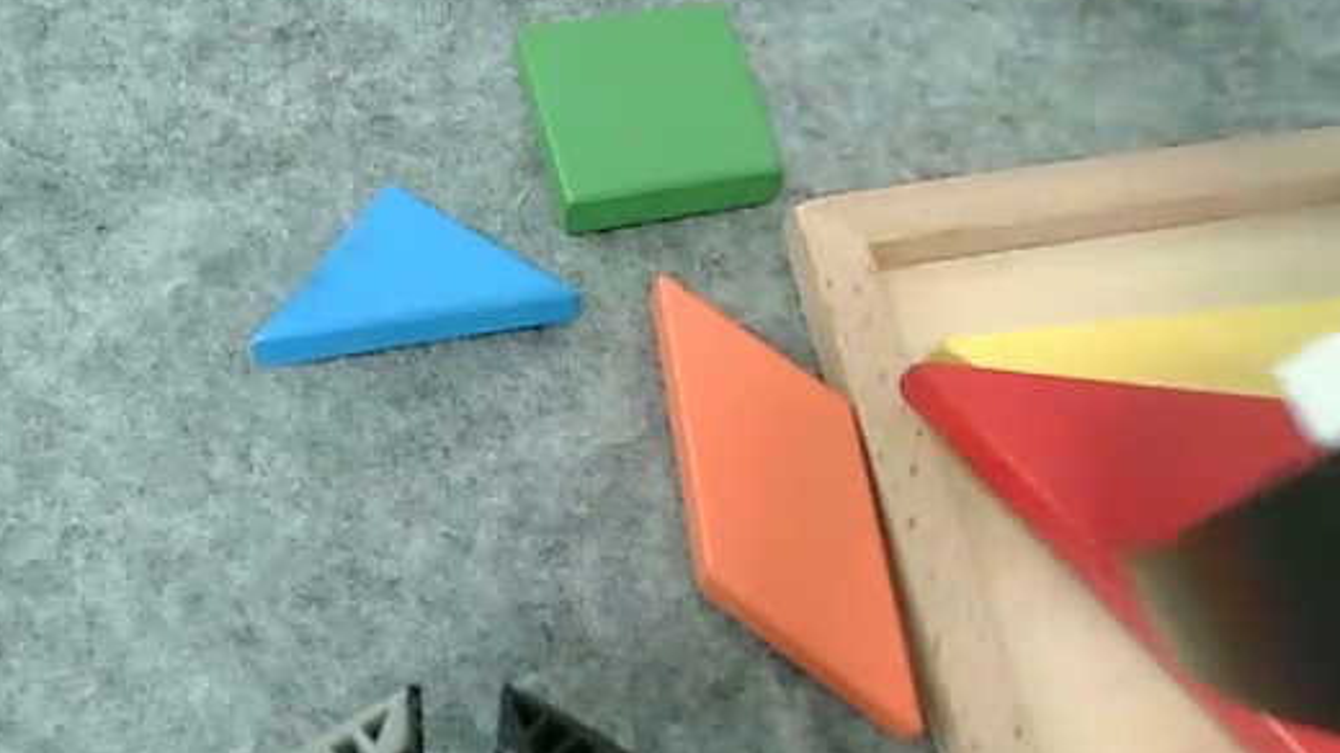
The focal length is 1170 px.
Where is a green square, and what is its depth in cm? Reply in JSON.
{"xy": [650, 114], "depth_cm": 17.5}
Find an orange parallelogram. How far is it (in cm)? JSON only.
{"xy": [789, 504], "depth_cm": 15.5}
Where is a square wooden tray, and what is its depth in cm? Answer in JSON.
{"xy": [947, 669], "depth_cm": 14.6}
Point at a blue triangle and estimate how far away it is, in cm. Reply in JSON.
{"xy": [411, 282], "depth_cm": 16.4}
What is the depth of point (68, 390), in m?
0.162
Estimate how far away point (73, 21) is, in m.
0.185
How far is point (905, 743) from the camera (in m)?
0.151
